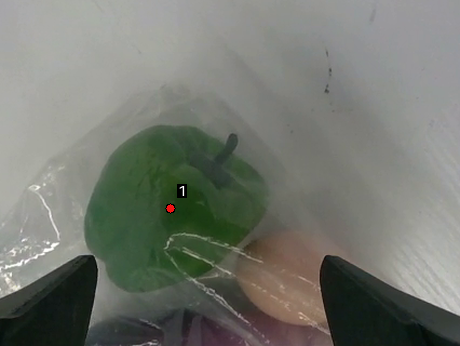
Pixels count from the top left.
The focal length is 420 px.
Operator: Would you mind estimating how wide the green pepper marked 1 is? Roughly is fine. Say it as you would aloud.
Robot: Eighty-six millimetres.
